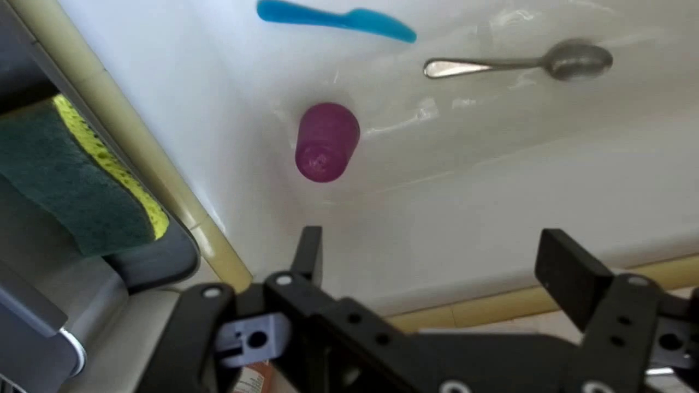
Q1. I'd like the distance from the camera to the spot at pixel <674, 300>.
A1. 11.5 centimeters

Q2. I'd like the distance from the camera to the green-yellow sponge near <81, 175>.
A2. 26.9 centimeters

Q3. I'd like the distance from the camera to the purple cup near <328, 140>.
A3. 42.9 centimeters

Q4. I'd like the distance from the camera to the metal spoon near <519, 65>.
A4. 45.1 centimeters

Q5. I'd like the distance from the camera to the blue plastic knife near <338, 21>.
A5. 43.3 centimeters

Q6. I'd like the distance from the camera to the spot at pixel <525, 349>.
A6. 9.0 centimeters

